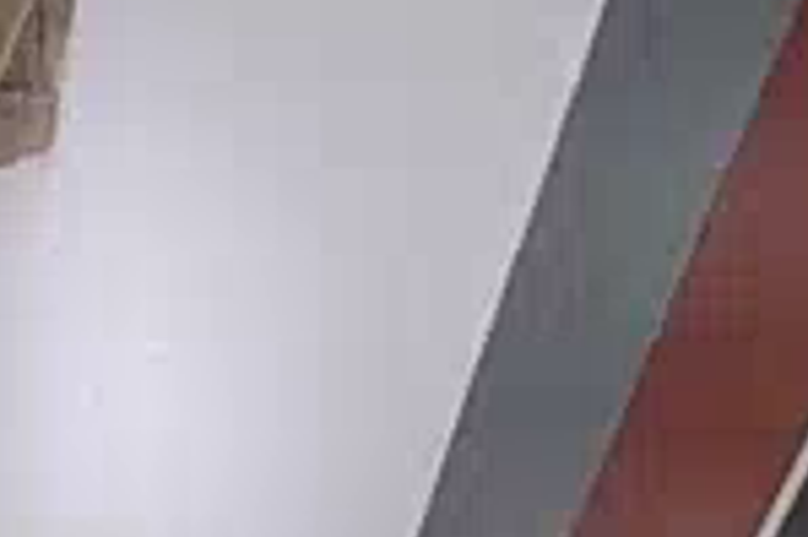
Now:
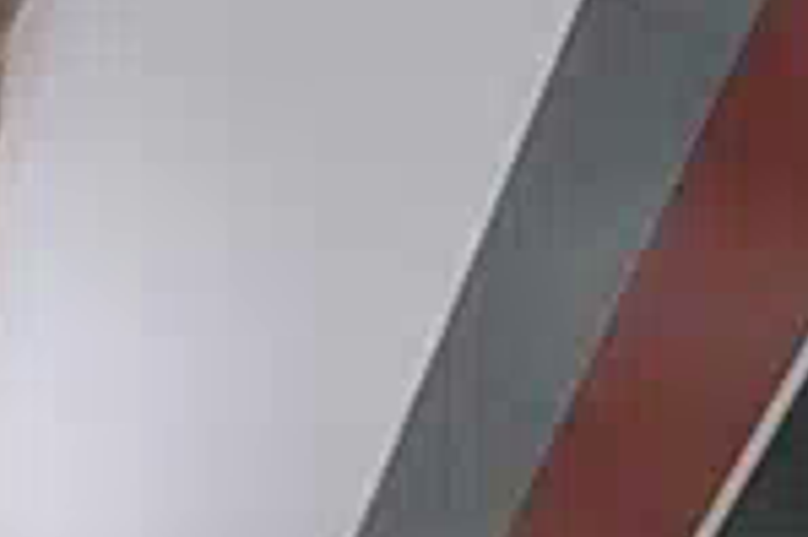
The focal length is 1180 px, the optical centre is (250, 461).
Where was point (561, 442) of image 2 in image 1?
[657, 356]
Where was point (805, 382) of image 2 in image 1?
out of view
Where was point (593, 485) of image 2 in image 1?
[693, 399]
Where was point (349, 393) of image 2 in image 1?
[440, 263]
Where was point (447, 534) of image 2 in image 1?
[543, 456]
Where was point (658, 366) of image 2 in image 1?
[756, 271]
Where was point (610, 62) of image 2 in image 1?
out of view
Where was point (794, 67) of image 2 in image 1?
out of view
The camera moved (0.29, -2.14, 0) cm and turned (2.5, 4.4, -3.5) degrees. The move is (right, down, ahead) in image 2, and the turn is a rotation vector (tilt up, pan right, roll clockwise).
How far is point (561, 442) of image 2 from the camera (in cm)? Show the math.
Same point in image 1: (657, 356)
Lens distortion: small
Corrected for the turn = (657, 356) rotated by (-2.5, -4.4, 3.5) degrees = (561, 431)
Disparity in y = 431 - 442 = -11 px
Pixels from centre = 431 - 461 = -30 px
Depth = (focal length * move down - pixels from centre * move ahead) / disparity = (1180 * (-2.14) - (-30) * 0) / (-11) = (-2525.2 - 0) / (-11) = -2525.2 / (-11) = 229.6 cm
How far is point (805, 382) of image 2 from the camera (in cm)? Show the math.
Same point in image 1: out of view, so can't triangulate
Depth by eye ≈ 285.2 cm
